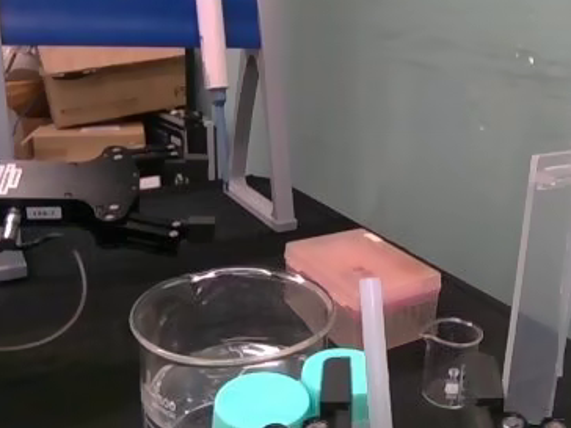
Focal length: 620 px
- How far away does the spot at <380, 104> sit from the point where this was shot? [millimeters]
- Depth: 1120 mm.
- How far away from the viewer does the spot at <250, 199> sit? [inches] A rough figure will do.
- 31 in or so.
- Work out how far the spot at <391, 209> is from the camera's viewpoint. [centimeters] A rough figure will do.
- Close to 114 cm.
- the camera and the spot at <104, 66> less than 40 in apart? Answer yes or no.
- no
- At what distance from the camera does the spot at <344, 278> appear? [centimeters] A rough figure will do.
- The spot at <344, 278> sits about 49 cm away.
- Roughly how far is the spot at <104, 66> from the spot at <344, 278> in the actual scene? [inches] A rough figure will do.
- Roughly 60 in in a straight line.
